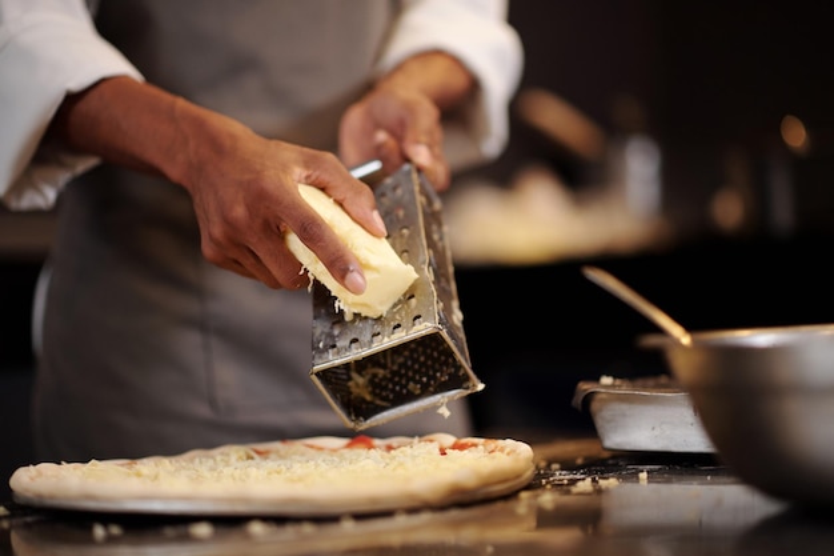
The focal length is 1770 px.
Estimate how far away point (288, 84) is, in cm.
171.5
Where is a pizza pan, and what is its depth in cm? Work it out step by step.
Position in the image: (273, 504)
Edges: (17, 500), (529, 480)
Size in pixels = √((529 − 17)² + (500 − 480)²) = 512 px
Actual size ≈ 33.3 cm
Distance = focal length × actual size ÷ size in pixels = 1770 × 33.3 ÷ 512 = 115.1 cm
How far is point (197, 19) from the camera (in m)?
1.685
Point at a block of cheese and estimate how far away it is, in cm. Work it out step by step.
Position in the image: (367, 254)
Edges: (299, 186), (393, 303)
Size in pixels = √((393 − 299)² + (303 − 186)²) = 150 px
Actual size ≈ 11.1 cm
Distance = focal length × actual size ÷ size in pixels = 1770 × 11.1 ÷ 150 = 131.0 cm
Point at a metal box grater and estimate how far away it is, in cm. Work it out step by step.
Position in the image: (407, 330)
Edges: (372, 426), (422, 175)
Size in pixels = √((422 − 372)² + (426 − 175)²) = 256 px
Actual size ≈ 19.6 cm
Distance = focal length × actual size ÷ size in pixels = 1770 × 19.6 ÷ 256 = 135.5 cm
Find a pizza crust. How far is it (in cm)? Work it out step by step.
Position in the image: (289, 478)
Edges: (13, 490), (533, 466)
Size in pixels = √((533 − 13)² + (490 − 466)²) = 521 px
Actual size ≈ 35.6 cm
Distance = focal length × actual size ÷ size in pixels = 1770 × 35.6 ÷ 521 = 120.9 cm
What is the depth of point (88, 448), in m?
1.664
